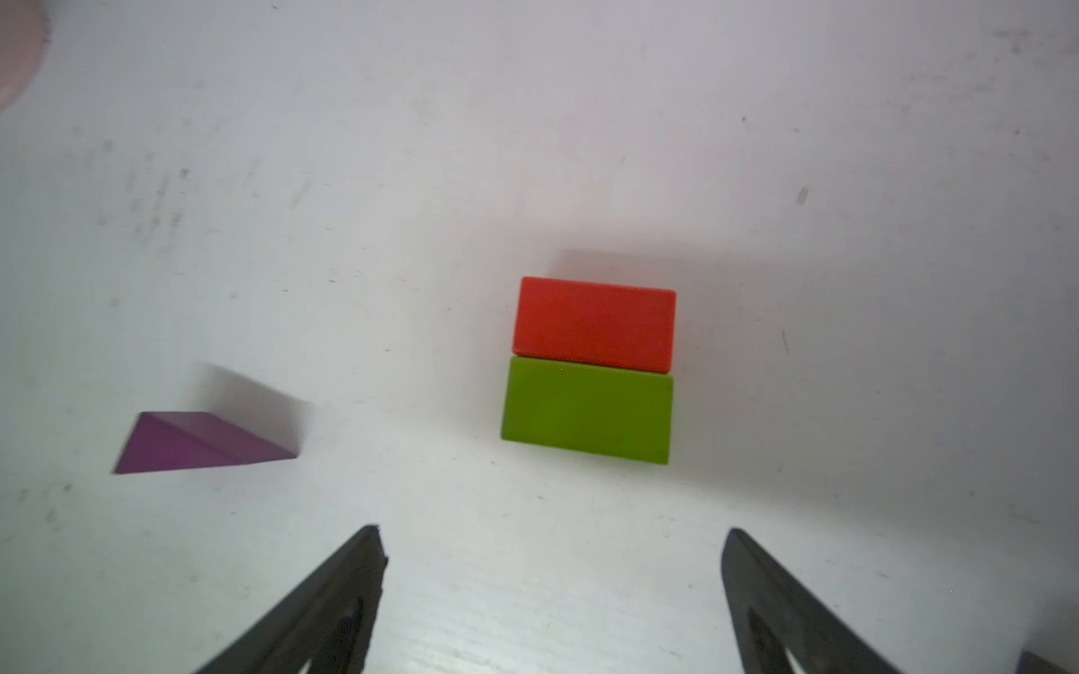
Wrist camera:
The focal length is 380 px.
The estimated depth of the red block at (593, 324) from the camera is 14.2cm.
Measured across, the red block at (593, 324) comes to 2.8cm.
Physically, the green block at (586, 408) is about 5.9cm in length.
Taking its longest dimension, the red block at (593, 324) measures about 5.8cm.
